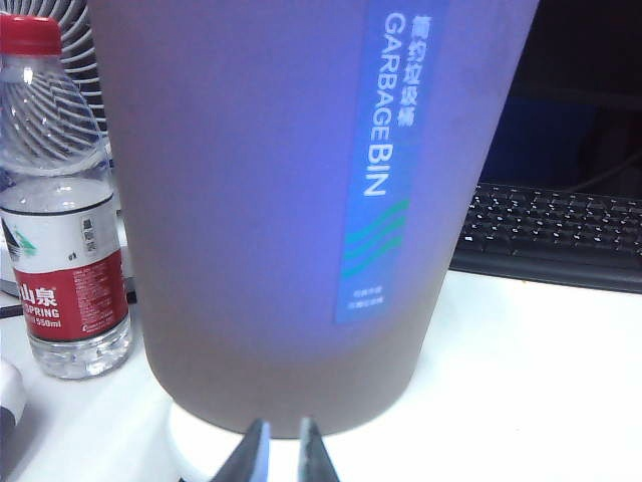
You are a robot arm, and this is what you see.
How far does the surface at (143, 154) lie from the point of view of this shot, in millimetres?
about 161 mm
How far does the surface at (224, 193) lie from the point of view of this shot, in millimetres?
about 154 mm
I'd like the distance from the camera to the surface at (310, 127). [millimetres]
about 138 mm
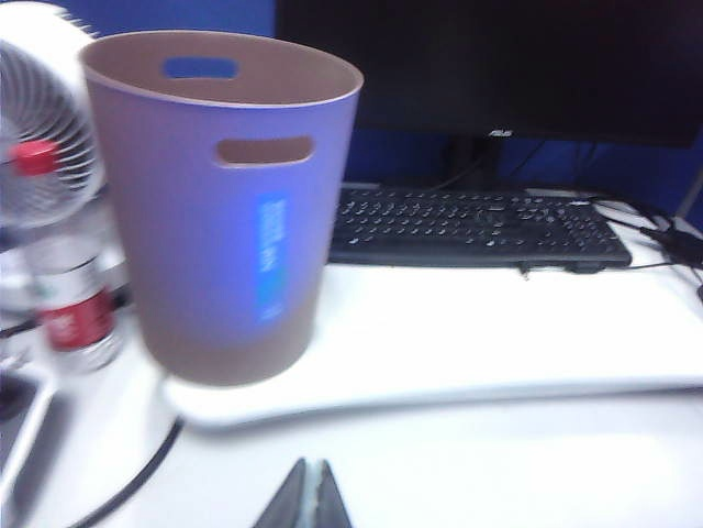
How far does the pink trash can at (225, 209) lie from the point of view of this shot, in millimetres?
about 328 mm
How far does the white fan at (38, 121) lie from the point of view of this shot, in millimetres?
about 471 mm
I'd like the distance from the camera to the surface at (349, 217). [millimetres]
about 665 mm
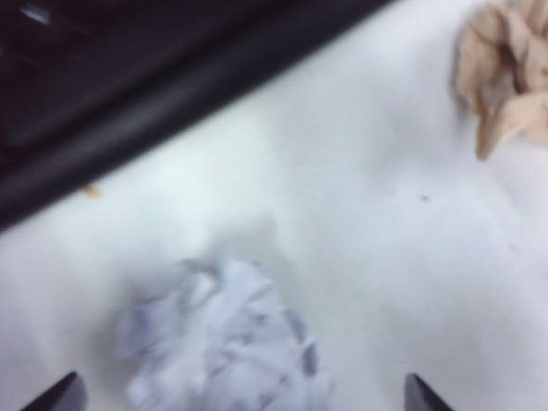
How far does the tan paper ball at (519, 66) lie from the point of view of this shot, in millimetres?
about 124 mm
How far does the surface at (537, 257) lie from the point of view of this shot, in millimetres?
about 125 mm
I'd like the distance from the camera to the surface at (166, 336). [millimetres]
about 107 mm
